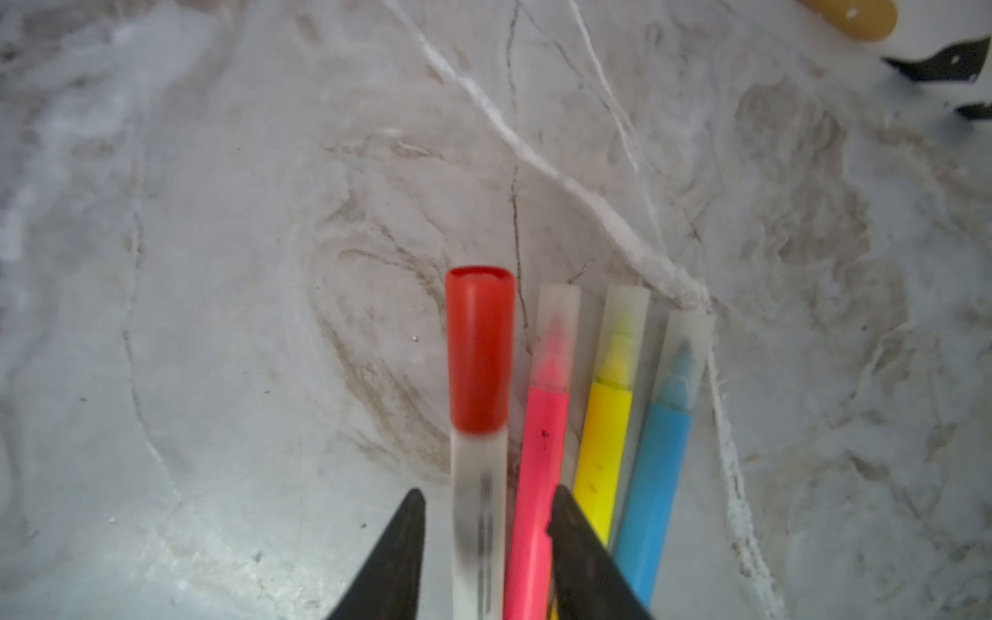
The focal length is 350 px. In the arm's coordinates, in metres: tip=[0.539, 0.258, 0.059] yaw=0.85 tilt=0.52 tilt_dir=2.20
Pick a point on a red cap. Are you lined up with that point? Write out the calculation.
Red cap: at (470, 352)
Where the gripper would land: (478, 480)
Error right in the image: about -0.005 m
Error up in the image: about 0.039 m
Image right, in the arm's axes = (cos(yaw), sin(yaw)) = (cos(0.85), sin(0.85)) = (0.660, 0.751)
Image up, in the arm's axes = (-sin(yaw), cos(yaw)) = (-0.751, 0.660)
Move = error right * image right + error up * image up = -0.005 * (0.660, 0.751) + 0.039 * (-0.751, 0.660) = (-0.033, 0.022) m
Target = tip + move = (0.539, 0.258) + (-0.033, 0.022) = (0.506, 0.280) m
Length of the move = sqrt((-0.033)^2 + 0.022^2) = 0.040 m
Lined up (within 0.02 m)? 0.040 >= 0.02, so no
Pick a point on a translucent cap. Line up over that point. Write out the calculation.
Translucent cap: at (690, 326)
Where the gripper would land: (478, 480)
Error right in the image: about 0.086 m
Error up in the image: about 0.045 m
Image right, in the arm's axes = (cos(yaw), sin(yaw)) = (cos(0.85), sin(0.85)) = (0.660, 0.751)
Image up, in the arm's axes = (-sin(yaw), cos(yaw)) = (-0.751, 0.660)
Move = error right * image right + error up * image up = 0.086 * (0.660, 0.751) + 0.045 * (-0.751, 0.660) = (0.023, 0.094) m
Target = tip + move = (0.539, 0.258) + (0.023, 0.094) = (0.562, 0.352) m
Length of the move = sqrt(0.023^2 + 0.094^2) = 0.097 m
Lined up already (within 0.02 m)? 0.097 >= 0.02, so no
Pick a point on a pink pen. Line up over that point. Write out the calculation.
Pink pen: at (528, 571)
Where the gripper would land: (478, 480)
Error right in the image: about 0.018 m
Error up in the image: about -0.034 m
Image right, in the arm's axes = (cos(yaw), sin(yaw)) = (cos(0.85), sin(0.85)) = (0.660, 0.751)
Image up, in the arm's axes = (-sin(yaw), cos(yaw)) = (-0.751, 0.660)
Move = error right * image right + error up * image up = 0.018 * (0.660, 0.751) + (-0.034) * (-0.751, 0.660) = (0.037, -0.009) m
Target = tip + move = (0.539, 0.258) + (0.037, -0.009) = (0.576, 0.249) m
Length of the move = sqrt(0.037^2 + (-0.009)^2) = 0.038 m
Lined up already (within 0.02 m)? 0.038 >= 0.02, so no
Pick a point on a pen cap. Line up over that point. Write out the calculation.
Pen cap: at (559, 295)
Where the gripper would land: (478, 480)
Error right in the image: about 0.033 m
Error up in the image: about 0.055 m
Image right, in the arm's axes = (cos(yaw), sin(yaw)) = (cos(0.85), sin(0.85)) = (0.660, 0.751)
Image up, in the arm's axes = (-sin(yaw), cos(yaw)) = (-0.751, 0.660)
Move = error right * image right + error up * image up = 0.033 * (0.660, 0.751) + 0.055 * (-0.751, 0.660) = (-0.020, 0.061) m
Target = tip + move = (0.539, 0.258) + (-0.020, 0.061) = (0.519, 0.319) m
Length of the move = sqrt((-0.020)^2 + 0.061^2) = 0.064 m
Lined up already (within 0.02 m)? 0.064 >= 0.02, so no
